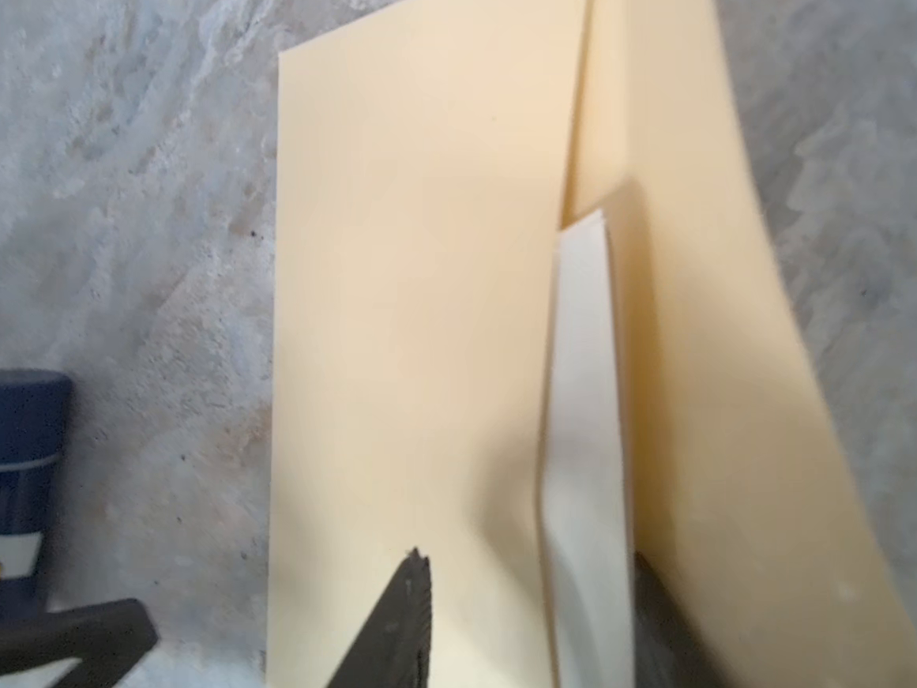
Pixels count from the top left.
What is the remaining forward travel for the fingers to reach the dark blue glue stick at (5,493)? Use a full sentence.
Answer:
In the pointing direction, the distance still to close between the jaws and the dark blue glue stick at (5,493) is 6.5 cm.
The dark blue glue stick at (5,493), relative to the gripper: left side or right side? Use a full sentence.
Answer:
In this image, the dark blue glue stick at (5,493) sits on the gripper's left.
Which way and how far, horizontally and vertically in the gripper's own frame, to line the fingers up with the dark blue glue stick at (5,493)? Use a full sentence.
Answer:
The sideways and vertical offset from the gripper's axis to the dark blue glue stick at (5,493) is 16.4 cm to the left and 4.5 cm down.
